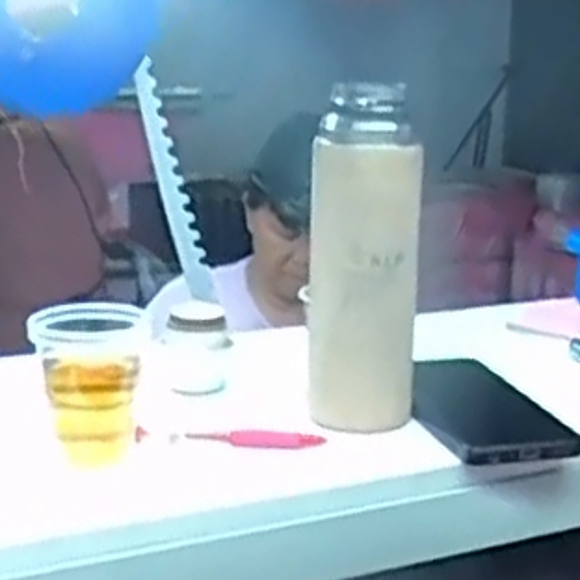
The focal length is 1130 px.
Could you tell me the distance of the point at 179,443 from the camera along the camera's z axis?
0.682 m

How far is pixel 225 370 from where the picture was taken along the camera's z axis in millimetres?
780

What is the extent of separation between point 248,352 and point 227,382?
0.083 ft

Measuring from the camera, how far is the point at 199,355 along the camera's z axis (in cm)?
77.7

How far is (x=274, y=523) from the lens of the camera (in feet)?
2.022

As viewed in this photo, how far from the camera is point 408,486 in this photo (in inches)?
25.29

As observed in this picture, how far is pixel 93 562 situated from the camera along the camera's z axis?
0.590 metres

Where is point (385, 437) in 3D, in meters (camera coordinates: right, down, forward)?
(0.059, 0.091, 0.697)

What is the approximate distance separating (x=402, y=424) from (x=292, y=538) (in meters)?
0.117

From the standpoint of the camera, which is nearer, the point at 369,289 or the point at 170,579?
the point at 170,579

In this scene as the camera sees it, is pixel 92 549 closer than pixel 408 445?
Yes

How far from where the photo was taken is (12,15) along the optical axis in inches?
39.31

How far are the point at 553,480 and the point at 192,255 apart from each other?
0.563 metres

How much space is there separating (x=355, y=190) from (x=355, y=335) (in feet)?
0.304

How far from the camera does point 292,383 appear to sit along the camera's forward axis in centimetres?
78.9

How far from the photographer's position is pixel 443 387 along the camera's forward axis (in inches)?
30.56

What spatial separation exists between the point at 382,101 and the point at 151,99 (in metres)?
0.463

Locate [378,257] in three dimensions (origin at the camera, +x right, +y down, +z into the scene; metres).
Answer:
(0.053, -0.019, 0.671)

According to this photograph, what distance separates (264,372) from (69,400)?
186 millimetres

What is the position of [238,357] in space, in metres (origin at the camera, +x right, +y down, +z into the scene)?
(-0.035, 0.047, 0.781)
